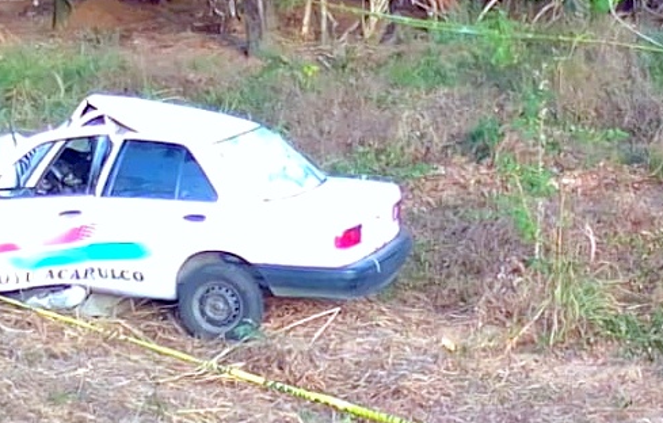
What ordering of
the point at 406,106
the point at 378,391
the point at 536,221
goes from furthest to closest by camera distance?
the point at 406,106 → the point at 536,221 → the point at 378,391

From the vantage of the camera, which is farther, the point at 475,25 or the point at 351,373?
the point at 475,25

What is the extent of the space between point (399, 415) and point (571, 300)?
1.51 meters

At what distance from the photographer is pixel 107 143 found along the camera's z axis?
25.4 feet

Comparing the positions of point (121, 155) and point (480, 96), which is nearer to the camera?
point (121, 155)

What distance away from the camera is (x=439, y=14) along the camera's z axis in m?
15.7

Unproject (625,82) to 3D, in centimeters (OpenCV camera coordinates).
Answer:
(247, -109, 1234)

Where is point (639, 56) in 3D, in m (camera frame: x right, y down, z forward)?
(2.69, -1.36, 12.89)

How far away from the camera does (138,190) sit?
7.64 m

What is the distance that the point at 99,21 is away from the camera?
59.0ft

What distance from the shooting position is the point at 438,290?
333 inches

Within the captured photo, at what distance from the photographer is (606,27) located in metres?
13.5

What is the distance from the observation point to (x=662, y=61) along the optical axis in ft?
42.6

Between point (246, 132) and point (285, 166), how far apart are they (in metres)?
0.28

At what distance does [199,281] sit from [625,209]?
3.34 m

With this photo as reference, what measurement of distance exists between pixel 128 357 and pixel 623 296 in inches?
113

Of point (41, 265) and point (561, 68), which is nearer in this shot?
point (41, 265)

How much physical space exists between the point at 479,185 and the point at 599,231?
4.22ft

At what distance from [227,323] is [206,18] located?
10642 millimetres

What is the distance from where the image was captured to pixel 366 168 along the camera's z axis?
35.9 feet

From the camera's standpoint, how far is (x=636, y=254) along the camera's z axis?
8908mm

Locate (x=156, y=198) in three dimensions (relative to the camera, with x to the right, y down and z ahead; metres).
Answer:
(-0.92, -0.07, 7.60)

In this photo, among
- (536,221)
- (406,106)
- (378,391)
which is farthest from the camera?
(406,106)
